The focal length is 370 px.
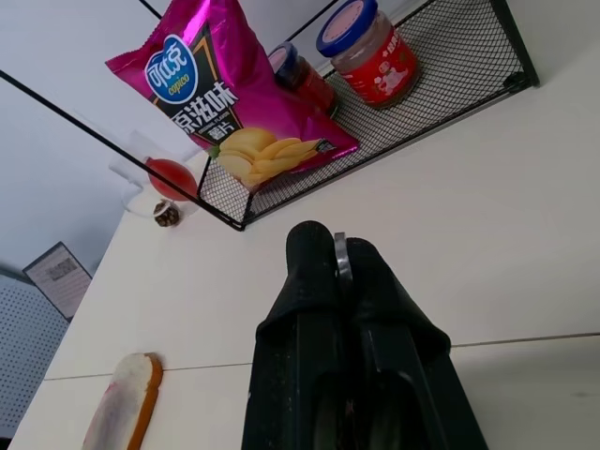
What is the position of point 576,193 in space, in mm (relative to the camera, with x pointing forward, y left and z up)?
(186, -141, 17)

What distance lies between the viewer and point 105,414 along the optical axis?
37.8 centimetres

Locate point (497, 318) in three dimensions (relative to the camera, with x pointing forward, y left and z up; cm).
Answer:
(18.2, -9.9, -4.5)

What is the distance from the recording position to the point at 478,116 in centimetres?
25.7

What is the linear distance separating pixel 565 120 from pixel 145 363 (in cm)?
40.4

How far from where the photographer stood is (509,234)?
0.655ft

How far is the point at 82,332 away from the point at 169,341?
1.012 feet

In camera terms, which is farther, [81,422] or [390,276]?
[81,422]

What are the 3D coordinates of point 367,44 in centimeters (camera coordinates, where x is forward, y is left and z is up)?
(28.9, -5.5, 14.3)

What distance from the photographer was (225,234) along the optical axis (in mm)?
431

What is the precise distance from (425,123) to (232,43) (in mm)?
156

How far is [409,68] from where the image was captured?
0.311 metres

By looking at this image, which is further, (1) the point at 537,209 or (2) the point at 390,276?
(1) the point at 537,209

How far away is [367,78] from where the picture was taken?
1.010ft

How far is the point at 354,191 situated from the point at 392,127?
6.4cm

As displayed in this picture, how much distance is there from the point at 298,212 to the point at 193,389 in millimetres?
182

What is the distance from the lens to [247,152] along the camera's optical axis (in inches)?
12.88

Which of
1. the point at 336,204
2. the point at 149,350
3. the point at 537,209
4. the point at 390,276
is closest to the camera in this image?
the point at 390,276

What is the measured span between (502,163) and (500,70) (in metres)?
0.084

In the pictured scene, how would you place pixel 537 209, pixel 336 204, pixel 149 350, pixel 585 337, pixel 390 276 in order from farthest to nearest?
pixel 149 350, pixel 336 204, pixel 537 209, pixel 585 337, pixel 390 276

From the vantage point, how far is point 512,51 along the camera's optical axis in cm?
26.2

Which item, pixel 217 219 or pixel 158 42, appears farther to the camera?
pixel 217 219

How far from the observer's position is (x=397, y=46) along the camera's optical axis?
0.984 feet
